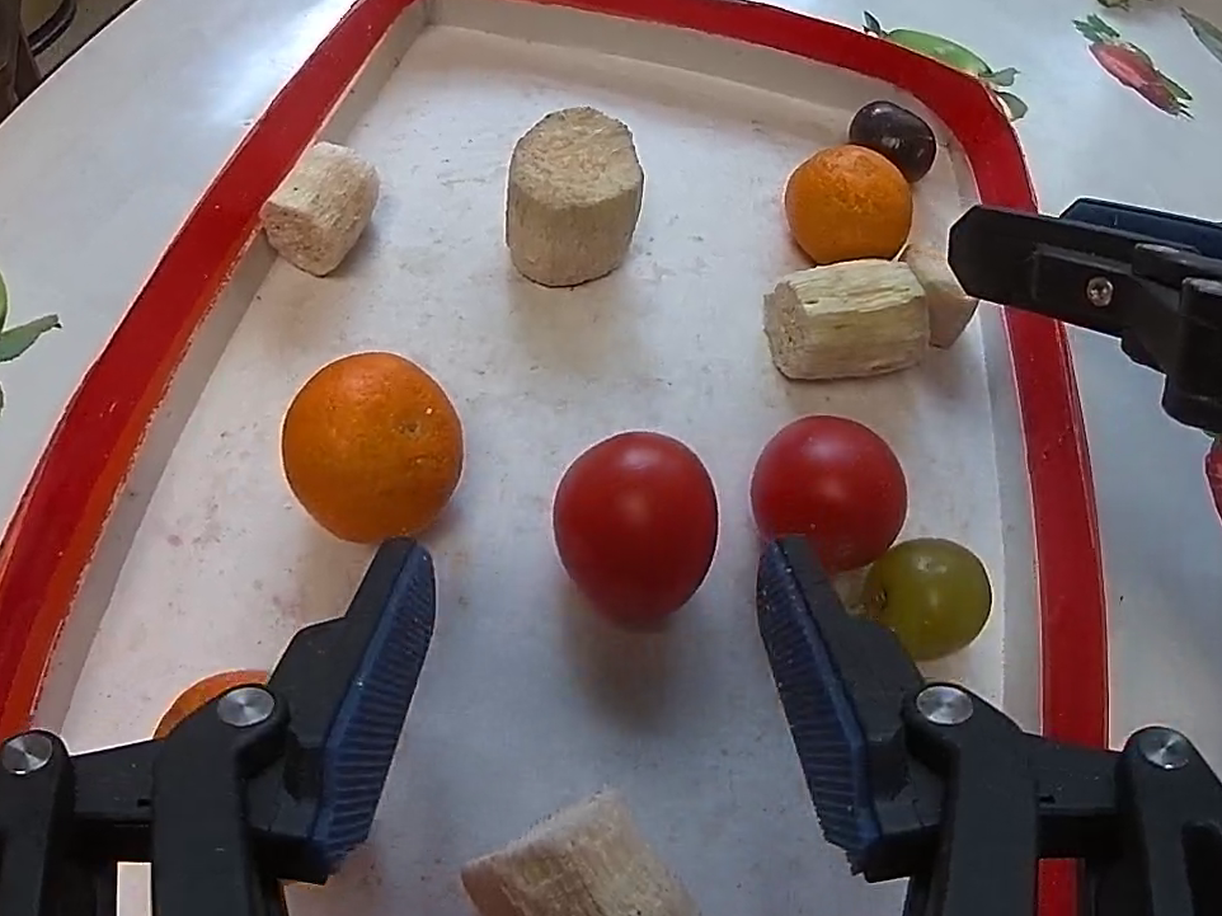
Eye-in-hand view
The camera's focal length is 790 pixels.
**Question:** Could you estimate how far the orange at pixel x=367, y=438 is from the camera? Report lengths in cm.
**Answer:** about 13.2 cm

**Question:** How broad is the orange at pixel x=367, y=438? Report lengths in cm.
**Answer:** about 3.3 cm

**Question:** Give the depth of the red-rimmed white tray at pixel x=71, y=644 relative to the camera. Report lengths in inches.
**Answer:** about 4.9 in

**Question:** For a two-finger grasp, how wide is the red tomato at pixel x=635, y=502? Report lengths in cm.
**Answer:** about 3.0 cm

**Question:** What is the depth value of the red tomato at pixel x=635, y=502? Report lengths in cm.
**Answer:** about 13.4 cm

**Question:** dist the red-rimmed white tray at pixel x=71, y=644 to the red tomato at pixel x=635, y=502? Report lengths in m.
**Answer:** about 0.116 m

